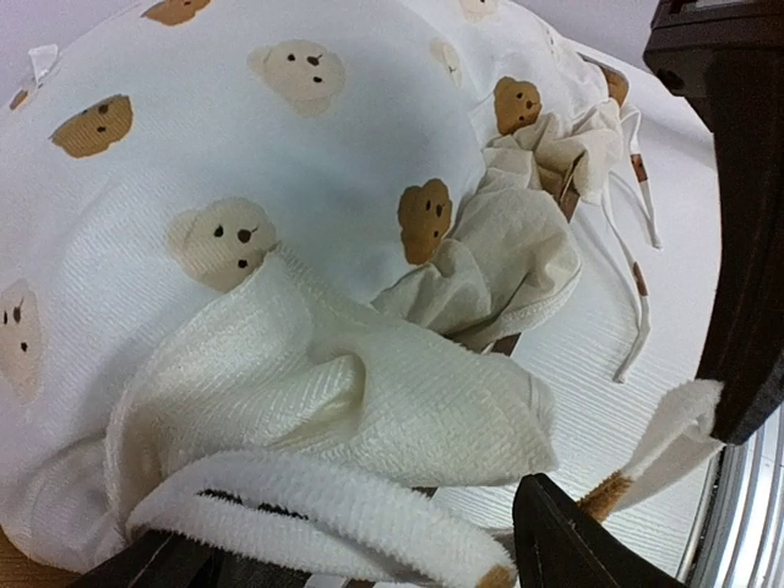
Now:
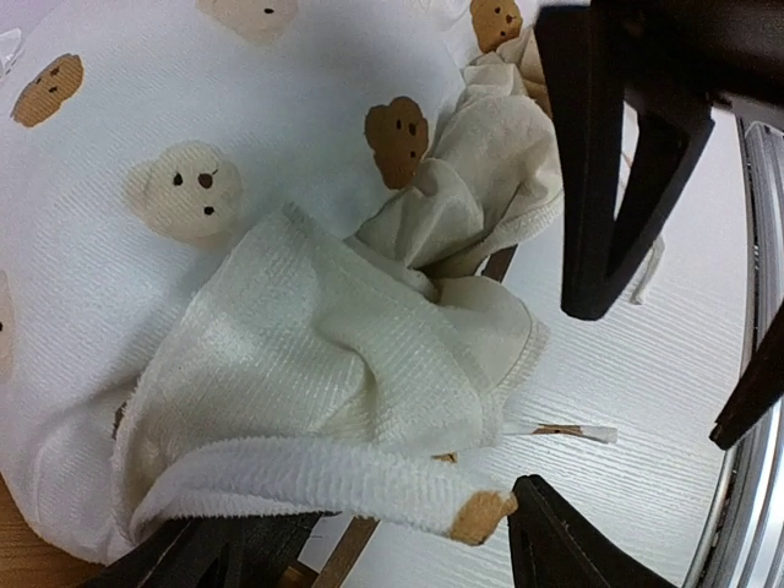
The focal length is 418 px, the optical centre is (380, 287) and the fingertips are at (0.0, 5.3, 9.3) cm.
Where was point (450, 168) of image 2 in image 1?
[467, 251]
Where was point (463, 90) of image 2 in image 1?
[484, 173]
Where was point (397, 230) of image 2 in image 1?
[411, 304]
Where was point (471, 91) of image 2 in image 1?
[491, 175]
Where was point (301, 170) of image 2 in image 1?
[333, 238]
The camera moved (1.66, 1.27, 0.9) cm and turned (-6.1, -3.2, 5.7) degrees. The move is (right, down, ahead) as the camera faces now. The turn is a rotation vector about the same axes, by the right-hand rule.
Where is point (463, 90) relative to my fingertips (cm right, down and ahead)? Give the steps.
Match in image 1: (484, 173)
Lens distortion: too large to triangulate
Depth ≈ 19.1 cm
Right of the camera ≈ 4.2 cm
Down from the camera ≈ -9.9 cm
From the fingertips = (right, down, depth) - fingertips = (4.2, -9.9, 19.1) - (0.0, 5.3, 9.3) = (4.2, -15.2, 9.8) cm
Between the fingers? no
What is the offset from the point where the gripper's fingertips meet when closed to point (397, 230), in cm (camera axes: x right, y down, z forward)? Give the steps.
Match in image 1: (411, 304)
Lens distortion: small
With the camera's turn undone = (411, 304) rotated by (6.1, 3.2, -5.7) degrees = (434, 255)
Disparity in x = 434 - 397 = 37 px
Pixels from centre = 434 - 380 = 54 px
Depth = (focal length * move right - pixels from centre * move ahead) / disparity = (418 * 1.66 - 54 * 0.9) / 37 = (693.88 - 48.6) / 37 = 645.28 / 37 = 17.4 cm
Right of the camera = (x - centre x) * depth / focal length = (397 - 380) * 17.4 / 418 = 0.7 cm
Down from the camera = (y - centre y) * depth / focal length = (230 - 287) * 17.4 / 418 = -2.4 cm
From the fingertips = (right, down, depth) - fingertips = (0.7, -2.4, 17.4) - (0.0, 5.3, 9.3) = (0.7, -7.7, 8.1) cm
Between the fingers? no
